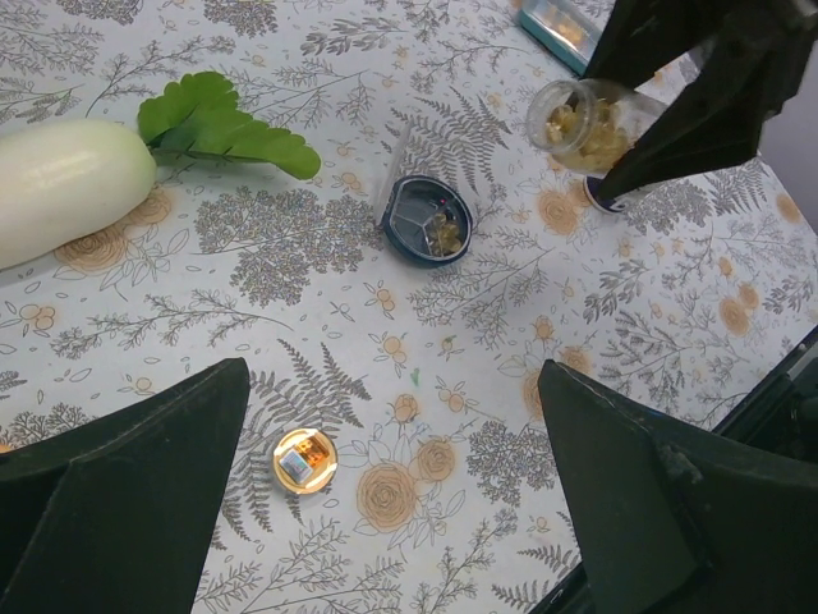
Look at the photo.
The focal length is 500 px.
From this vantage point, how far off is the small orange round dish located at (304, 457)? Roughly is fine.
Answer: ~11 in
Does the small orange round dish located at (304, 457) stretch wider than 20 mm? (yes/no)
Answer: yes
